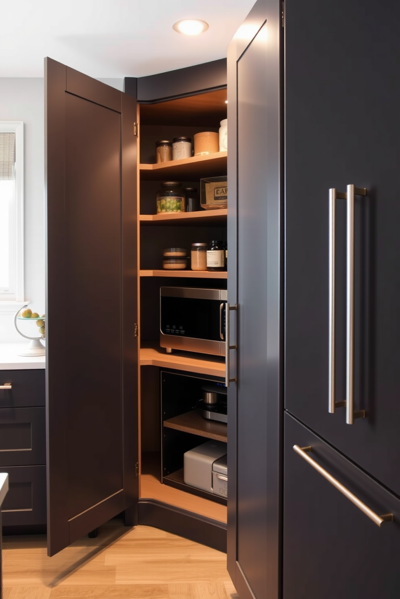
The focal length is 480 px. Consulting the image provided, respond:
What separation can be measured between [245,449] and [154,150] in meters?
1.85

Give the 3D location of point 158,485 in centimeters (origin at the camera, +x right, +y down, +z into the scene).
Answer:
(-22, 97, 252)

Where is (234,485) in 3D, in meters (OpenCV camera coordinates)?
(0.12, 0.67, 1.73)

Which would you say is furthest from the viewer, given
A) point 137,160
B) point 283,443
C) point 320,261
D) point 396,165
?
point 137,160

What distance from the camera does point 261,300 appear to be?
1428 mm

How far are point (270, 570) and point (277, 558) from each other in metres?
0.09

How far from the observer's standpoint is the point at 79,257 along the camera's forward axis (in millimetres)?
2031

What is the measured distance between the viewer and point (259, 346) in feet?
4.78

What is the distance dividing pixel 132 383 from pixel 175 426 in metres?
0.36

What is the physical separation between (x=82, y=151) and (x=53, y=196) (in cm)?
26

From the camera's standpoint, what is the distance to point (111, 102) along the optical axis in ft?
7.10

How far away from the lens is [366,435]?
835 millimetres

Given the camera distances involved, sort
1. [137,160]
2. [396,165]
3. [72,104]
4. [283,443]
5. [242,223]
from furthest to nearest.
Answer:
[137,160] > [72,104] > [242,223] > [283,443] > [396,165]

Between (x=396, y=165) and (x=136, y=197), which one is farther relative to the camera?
(x=136, y=197)

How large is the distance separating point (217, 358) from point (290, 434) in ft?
3.87

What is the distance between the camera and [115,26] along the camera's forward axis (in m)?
1.92

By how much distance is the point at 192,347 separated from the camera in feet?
7.77

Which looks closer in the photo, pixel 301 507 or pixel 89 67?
pixel 301 507

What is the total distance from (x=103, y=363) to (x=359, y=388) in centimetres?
150

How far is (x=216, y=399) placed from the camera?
8.29 feet

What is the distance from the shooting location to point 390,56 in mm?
752

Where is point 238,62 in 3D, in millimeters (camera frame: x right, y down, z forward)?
(132, -813, 1654)
